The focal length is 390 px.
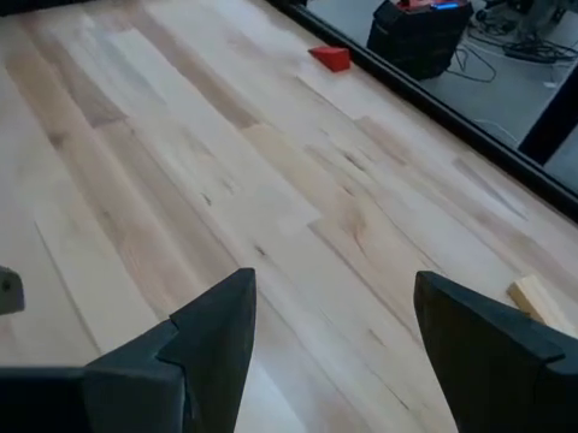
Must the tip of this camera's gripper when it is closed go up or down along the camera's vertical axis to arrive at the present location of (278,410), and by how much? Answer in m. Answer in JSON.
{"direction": "down", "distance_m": 0.116}

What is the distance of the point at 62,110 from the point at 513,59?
2.83m

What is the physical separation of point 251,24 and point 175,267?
1.470 ft

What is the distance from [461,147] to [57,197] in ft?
1.46

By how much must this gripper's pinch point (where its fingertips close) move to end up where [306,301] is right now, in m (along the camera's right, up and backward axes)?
(0.000, -0.052, -0.217)

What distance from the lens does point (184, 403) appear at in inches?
2.40

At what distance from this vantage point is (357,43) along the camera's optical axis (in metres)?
0.57

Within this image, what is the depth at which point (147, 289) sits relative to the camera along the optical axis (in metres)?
0.32

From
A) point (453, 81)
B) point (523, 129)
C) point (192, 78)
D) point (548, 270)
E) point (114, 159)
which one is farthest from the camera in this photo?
point (453, 81)

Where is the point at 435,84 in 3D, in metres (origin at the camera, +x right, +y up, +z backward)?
(0.841, 0.758, -2.218)

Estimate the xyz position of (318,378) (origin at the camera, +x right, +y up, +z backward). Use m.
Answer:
(0.022, -0.119, -0.287)

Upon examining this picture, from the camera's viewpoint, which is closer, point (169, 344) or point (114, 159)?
point (169, 344)

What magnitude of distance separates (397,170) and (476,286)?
0.15 meters

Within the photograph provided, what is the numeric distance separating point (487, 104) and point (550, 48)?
95.1cm

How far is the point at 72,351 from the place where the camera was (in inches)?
11.21

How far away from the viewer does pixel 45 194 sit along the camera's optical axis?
37.1cm

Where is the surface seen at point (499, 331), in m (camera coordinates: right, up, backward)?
(0.037, -0.020, -0.067)

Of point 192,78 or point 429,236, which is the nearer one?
point 429,236

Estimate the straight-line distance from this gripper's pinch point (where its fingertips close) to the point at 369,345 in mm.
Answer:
219

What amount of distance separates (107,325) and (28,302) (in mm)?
66

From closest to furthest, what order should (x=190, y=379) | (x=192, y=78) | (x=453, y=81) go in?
(x=190, y=379)
(x=192, y=78)
(x=453, y=81)

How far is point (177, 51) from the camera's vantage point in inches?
21.59

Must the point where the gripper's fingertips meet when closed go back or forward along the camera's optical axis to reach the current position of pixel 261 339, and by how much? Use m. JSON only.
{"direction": "forward", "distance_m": 0.193}

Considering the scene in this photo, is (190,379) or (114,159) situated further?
(114,159)

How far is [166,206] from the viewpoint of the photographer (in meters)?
0.38

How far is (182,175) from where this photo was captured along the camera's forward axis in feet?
1.32

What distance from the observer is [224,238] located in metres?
0.36
